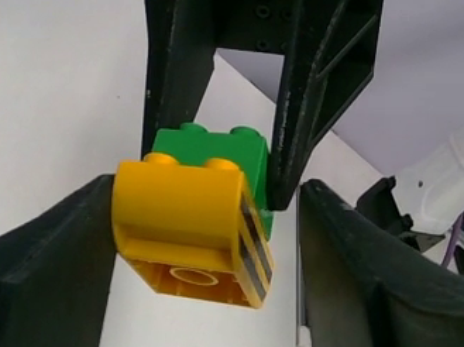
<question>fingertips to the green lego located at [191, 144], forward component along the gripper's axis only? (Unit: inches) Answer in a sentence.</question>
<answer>The gripper's remaining advance to be level with the green lego located at [191, 144] is 0.5 in.</answer>
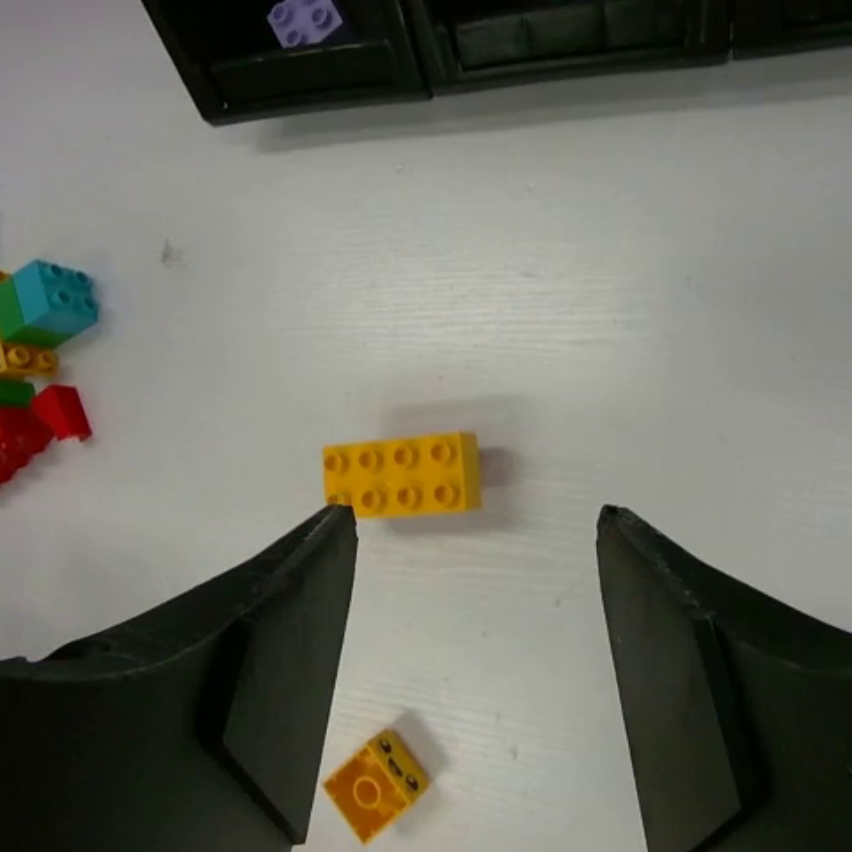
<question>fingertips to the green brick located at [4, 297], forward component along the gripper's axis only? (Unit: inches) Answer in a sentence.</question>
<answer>The gripper's remaining advance to be level with the green brick located at [4, 297] is 8.4 in.</answer>
